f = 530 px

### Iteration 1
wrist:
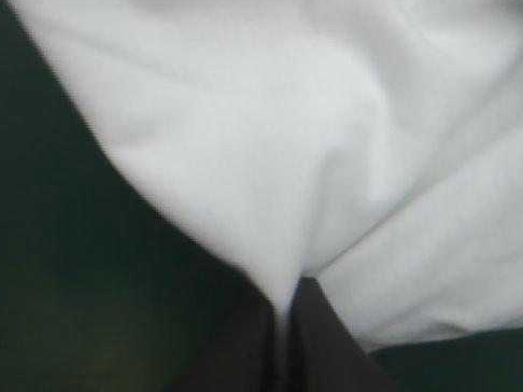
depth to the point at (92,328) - 13.8 centimeters

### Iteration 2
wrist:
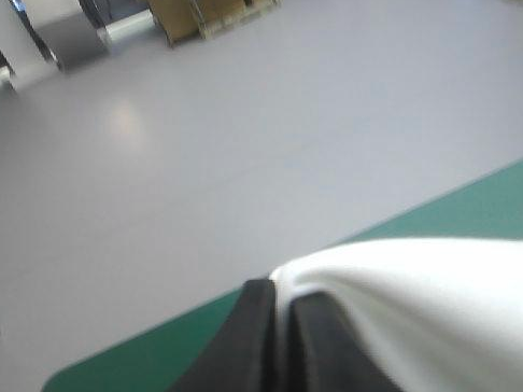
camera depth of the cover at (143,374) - 78.8 centimeters
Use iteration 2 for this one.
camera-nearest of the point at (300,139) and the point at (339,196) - the point at (339,196)
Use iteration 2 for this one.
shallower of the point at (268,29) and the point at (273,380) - the point at (273,380)
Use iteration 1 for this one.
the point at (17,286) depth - 13.7 centimeters
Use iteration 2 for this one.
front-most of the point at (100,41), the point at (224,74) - the point at (224,74)
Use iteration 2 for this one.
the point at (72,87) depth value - 468.3 centimeters
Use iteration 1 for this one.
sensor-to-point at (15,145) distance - 13.3 centimeters
